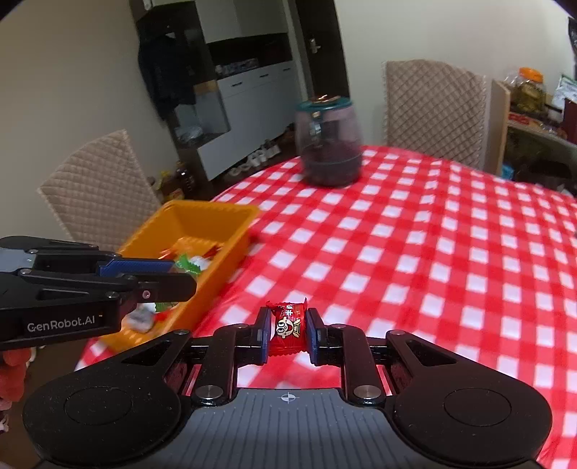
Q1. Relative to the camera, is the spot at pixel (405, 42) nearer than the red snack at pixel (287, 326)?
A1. Nope.

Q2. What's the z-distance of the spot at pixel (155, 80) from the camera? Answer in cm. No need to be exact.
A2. Looks like 169 cm.

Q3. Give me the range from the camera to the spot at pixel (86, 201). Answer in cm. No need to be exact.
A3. 81 cm or so.

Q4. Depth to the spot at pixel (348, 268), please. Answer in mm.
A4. Depth: 357 mm.

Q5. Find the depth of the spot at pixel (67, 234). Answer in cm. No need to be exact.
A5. 76 cm, roughly.

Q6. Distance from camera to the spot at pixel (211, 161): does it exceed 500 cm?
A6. Nope.

